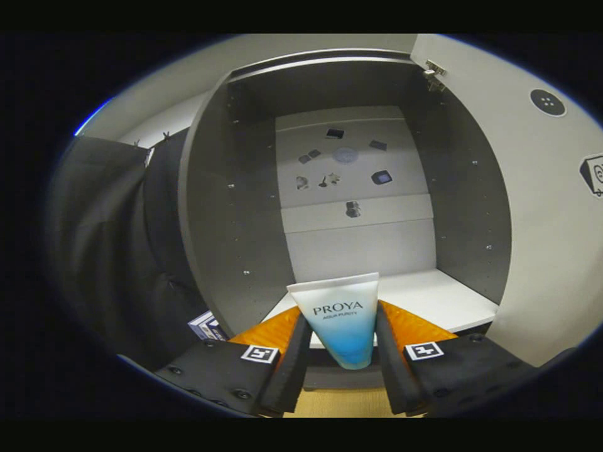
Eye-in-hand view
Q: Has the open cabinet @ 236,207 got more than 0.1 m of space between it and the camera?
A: yes
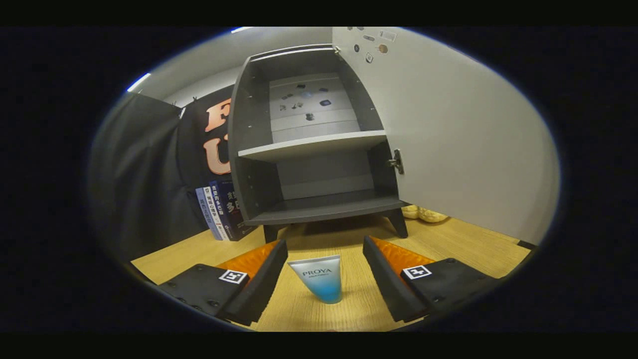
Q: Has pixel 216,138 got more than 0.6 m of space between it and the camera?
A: yes
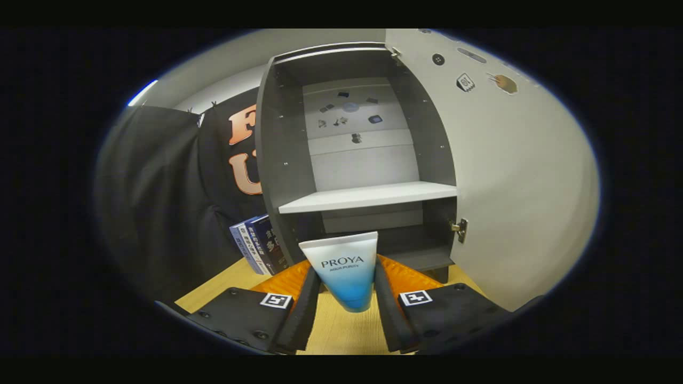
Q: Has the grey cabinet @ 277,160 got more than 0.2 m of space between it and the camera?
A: yes
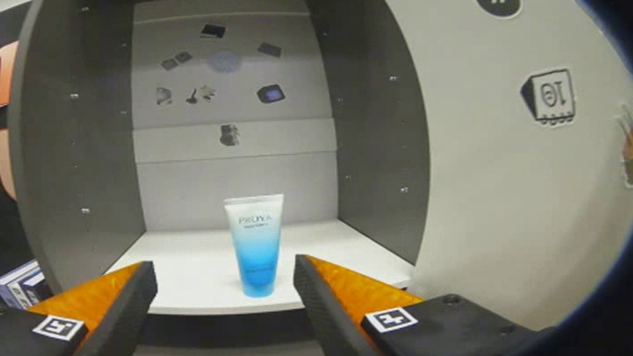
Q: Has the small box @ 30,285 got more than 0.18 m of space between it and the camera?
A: yes
